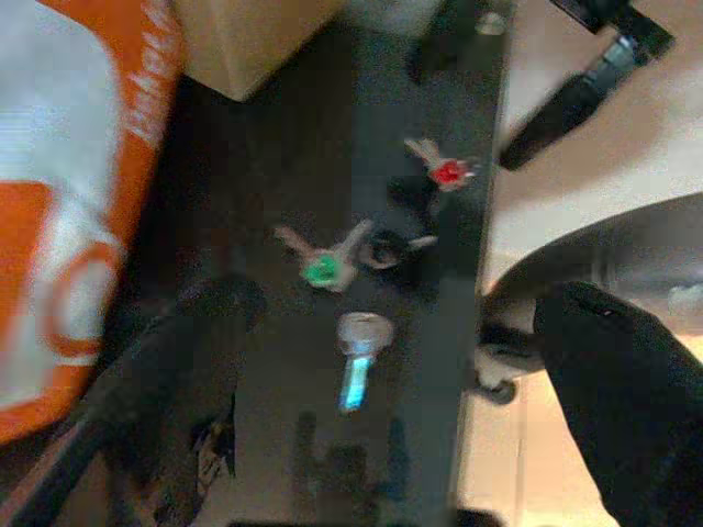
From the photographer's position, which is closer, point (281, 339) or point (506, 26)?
point (281, 339)

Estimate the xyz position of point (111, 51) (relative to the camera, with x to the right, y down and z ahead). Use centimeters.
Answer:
(-11.3, -10.0, 20.7)

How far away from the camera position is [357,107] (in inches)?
12.86

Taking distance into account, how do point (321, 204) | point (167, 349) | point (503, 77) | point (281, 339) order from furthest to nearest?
point (503, 77) → point (321, 204) → point (281, 339) → point (167, 349)

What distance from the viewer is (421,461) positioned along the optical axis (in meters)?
0.23

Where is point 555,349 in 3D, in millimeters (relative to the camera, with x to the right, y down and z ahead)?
(42, 18, 91)

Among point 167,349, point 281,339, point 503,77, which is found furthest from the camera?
point 503,77

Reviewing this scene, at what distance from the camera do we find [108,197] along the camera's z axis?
218mm

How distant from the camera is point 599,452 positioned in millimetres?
75

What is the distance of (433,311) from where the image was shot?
0.27 metres

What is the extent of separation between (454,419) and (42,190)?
0.733 feet

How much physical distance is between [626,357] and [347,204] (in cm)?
23.2

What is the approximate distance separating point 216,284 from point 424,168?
0.791 feet

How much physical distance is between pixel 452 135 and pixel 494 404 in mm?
631

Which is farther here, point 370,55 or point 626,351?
point 370,55

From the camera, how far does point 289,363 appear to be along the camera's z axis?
247 millimetres

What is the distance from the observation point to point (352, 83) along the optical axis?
0.34m

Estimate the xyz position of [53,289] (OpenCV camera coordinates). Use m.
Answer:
(-0.129, 0.010, 0.191)

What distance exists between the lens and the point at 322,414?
0.24m

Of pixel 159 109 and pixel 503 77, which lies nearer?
pixel 159 109

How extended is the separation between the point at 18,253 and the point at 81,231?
3.3 centimetres

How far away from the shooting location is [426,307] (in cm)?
26.7

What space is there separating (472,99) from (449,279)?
152 mm
